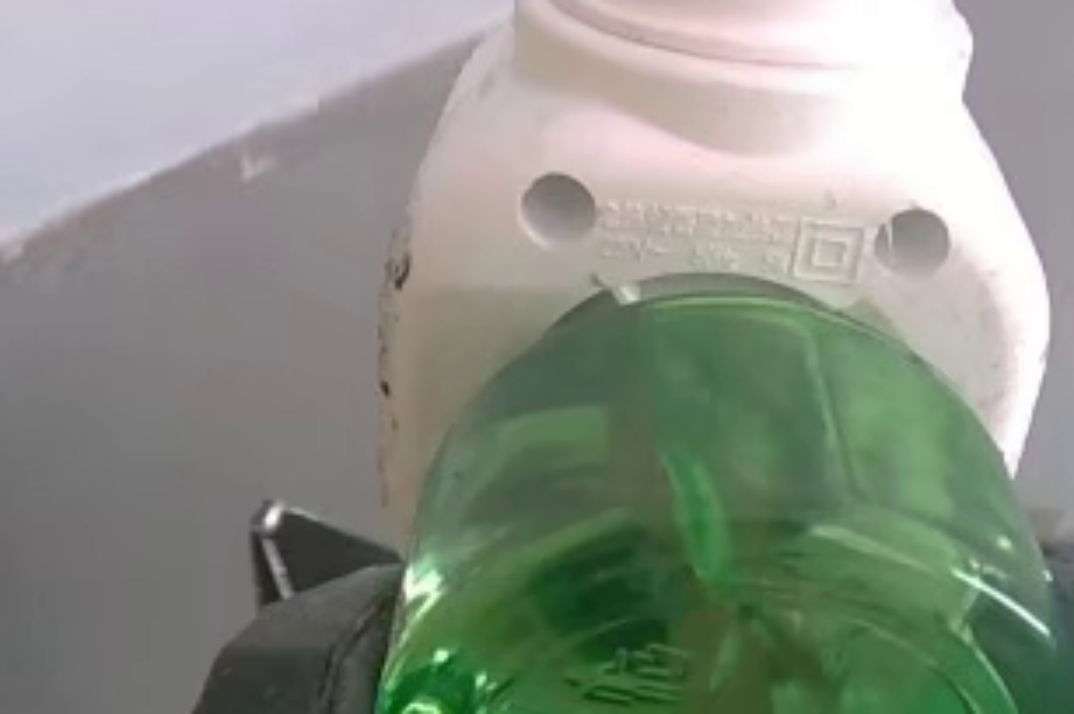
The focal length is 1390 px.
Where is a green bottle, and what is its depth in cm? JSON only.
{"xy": [725, 698], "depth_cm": 7.7}
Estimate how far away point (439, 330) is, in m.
0.100
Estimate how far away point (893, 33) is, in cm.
9.1
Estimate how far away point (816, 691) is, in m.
0.076
